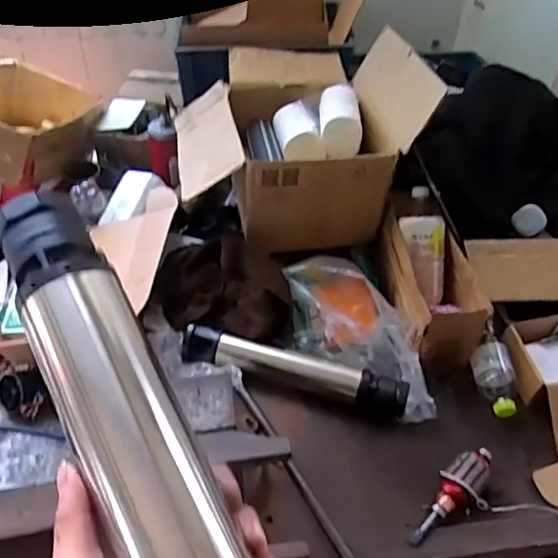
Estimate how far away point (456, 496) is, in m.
0.754
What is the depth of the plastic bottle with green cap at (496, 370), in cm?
90.7
